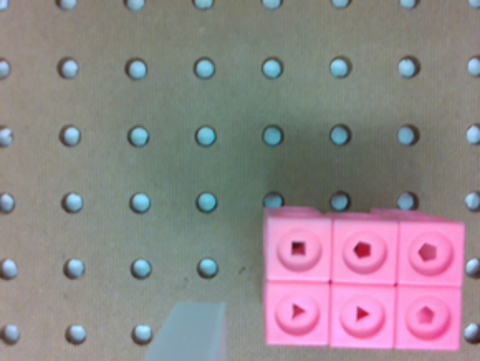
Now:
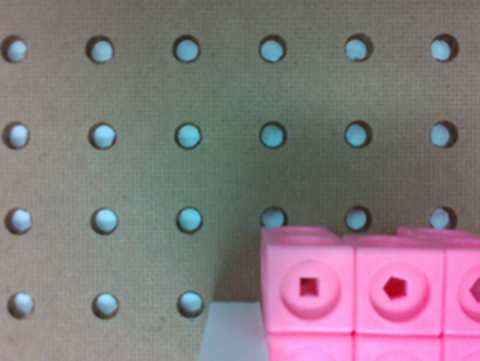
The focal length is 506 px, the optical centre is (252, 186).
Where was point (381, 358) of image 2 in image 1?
[351, 300]
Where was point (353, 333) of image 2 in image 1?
[330, 282]
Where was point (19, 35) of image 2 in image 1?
[71, 57]
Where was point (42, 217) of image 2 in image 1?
[91, 200]
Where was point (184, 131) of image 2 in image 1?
[202, 132]
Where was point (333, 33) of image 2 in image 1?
[320, 55]
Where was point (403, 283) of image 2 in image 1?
[368, 247]
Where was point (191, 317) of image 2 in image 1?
[208, 278]
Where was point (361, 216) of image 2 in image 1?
[343, 199]
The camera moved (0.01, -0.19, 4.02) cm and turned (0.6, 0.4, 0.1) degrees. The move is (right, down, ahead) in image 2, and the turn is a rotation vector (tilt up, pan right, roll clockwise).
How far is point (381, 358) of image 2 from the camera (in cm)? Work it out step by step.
Match in image 1: (351, 300)
Lens distortion: small
With the camera's turn undone = (351, 300) rotated by (-0.6, -0.4, -0.1) degrees = (348, 305)
Parallax in y = 305 - 358 = -53 px
Pixels from centre = 305 - 186 = 119 px
Depth = (focal length * move down - pixels from centre * move ahead) / parallax = (506 * (-0.19) - 119 * 4.02) / (-53) = (-96.14 - 478.38) / (-53) = -574.52 / (-53) = 10.8 cm
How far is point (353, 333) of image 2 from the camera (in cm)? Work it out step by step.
Match in image 1: (330, 282)
Lens distortion: small
With the camera's turn undone = (330, 282) rotated by (-0.6, -0.4, -0.1) degrees = (327, 287)
Parallax in y = 287 - 333 = -46 px
Pixels from centre = 287 - 186 = 101 px
Depth = (focal length * move down - pixels from centre * move ahead) / parallax = (506 * (-0.19) - 101 * 4.02) / (-46) = (-96.14 - 406.02) / (-46) = -502.16 / (-46) = 10.9 cm
